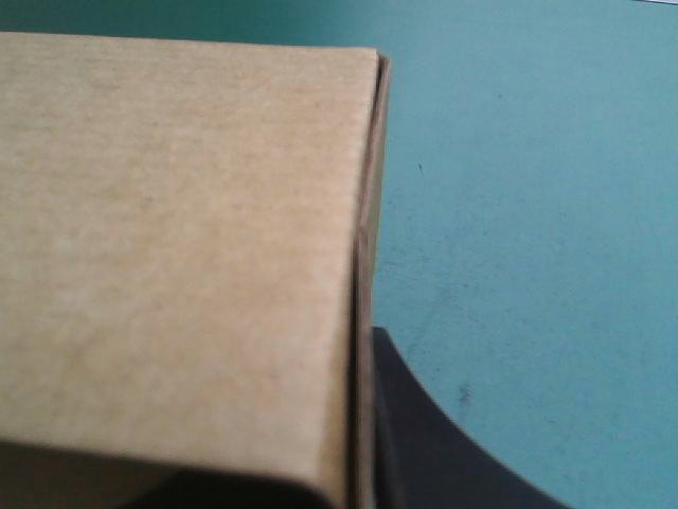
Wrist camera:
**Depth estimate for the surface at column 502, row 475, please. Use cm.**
6.7cm

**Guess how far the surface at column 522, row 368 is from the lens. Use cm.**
24.3cm

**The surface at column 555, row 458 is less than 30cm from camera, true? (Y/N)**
Y

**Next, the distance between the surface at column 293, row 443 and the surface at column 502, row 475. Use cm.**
2.7cm

